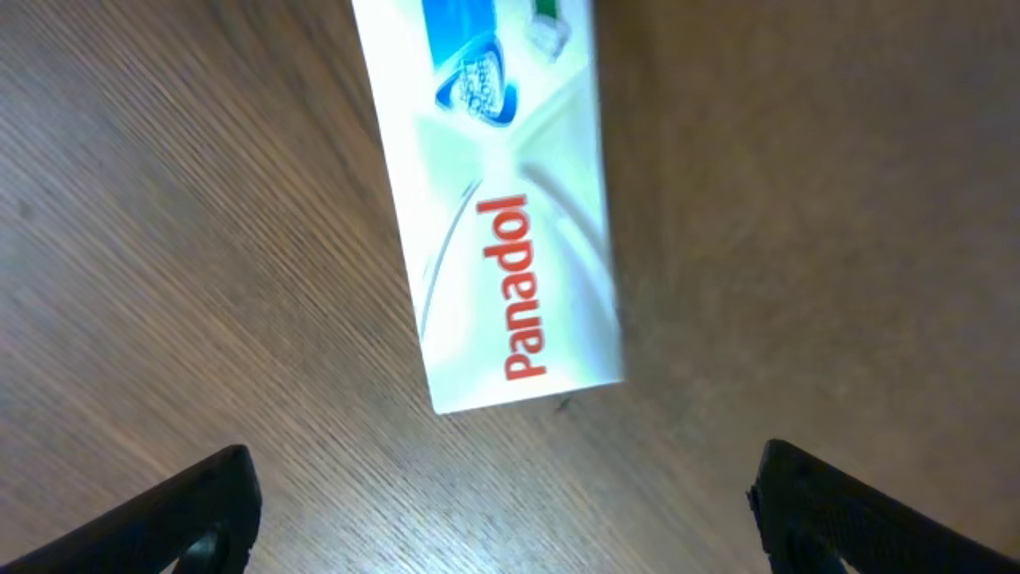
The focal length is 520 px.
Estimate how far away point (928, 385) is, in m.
0.188
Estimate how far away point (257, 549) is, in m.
0.166
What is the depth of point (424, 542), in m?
0.175
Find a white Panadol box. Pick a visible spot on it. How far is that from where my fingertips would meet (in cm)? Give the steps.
Where the fingertips would meet: pixel (507, 471), depth: about 9.5 cm
White Panadol box: pixel (480, 62), depth: about 10.9 cm
Ahead = object depth - fingertip depth = 10.9 - 9.5 = 1.4 cm
Right of the fingertips: about -0.6 cm
Down from the fingertips: about -8.1 cm
Total distance = sqrt(ahead^2 + right^2 + down^2) = sqrt(1.4^2 + (-0.6)^2 + (-8.1)^2) = 8.2 cm
